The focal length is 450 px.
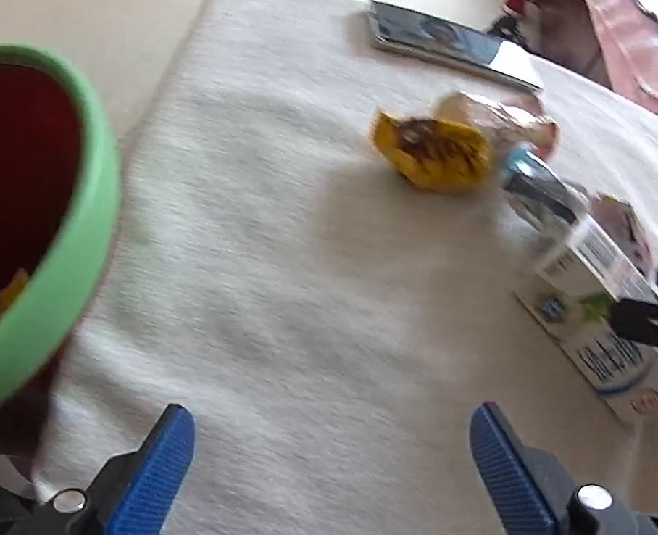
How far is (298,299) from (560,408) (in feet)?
0.497

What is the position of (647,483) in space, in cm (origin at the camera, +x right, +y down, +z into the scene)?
(19.3, 12.7, 19.5)

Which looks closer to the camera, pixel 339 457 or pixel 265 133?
pixel 339 457

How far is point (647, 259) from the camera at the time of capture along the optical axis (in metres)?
0.228

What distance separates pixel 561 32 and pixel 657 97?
2.741 feet

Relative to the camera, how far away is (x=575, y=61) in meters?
0.905

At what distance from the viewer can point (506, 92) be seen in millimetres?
342

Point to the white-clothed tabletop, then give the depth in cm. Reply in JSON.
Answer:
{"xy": [308, 286], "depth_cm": 21.2}

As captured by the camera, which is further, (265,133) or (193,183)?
(265,133)

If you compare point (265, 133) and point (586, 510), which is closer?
point (586, 510)

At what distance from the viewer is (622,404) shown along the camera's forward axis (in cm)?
20.4

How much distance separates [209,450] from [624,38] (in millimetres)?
948

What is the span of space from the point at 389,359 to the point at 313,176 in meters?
0.108

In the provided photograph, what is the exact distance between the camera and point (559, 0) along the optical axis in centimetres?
125.0

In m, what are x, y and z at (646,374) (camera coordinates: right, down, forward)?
(0.166, 0.053, 0.184)

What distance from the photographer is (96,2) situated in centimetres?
44.0

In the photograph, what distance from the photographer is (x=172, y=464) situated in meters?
0.094

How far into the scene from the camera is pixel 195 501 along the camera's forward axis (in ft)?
0.506
